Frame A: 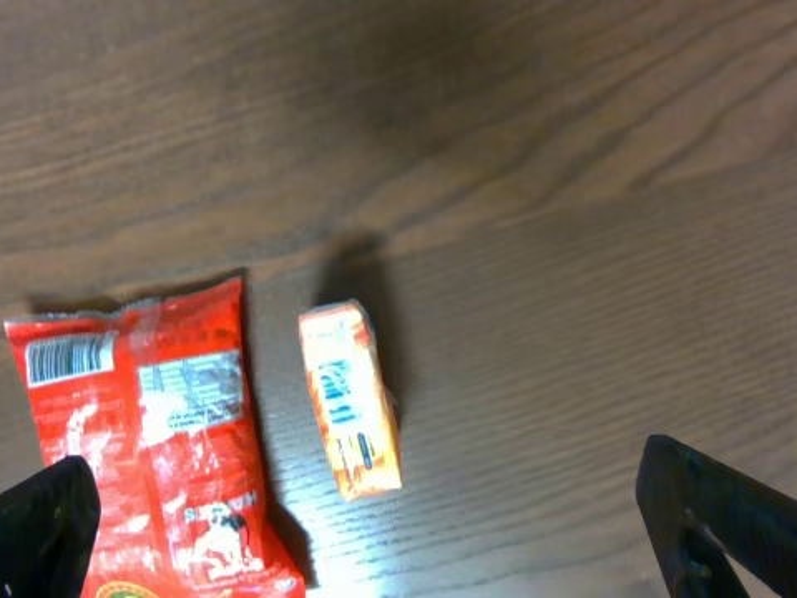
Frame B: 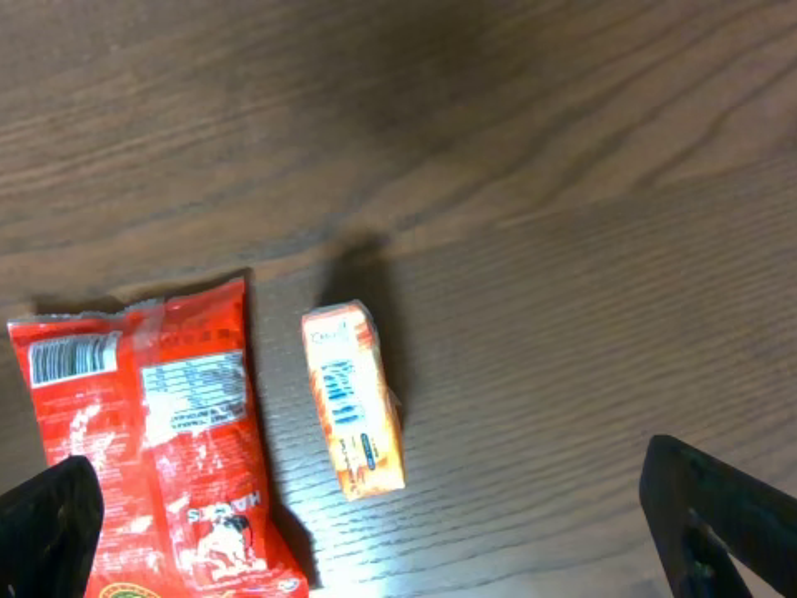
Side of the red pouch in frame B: left.
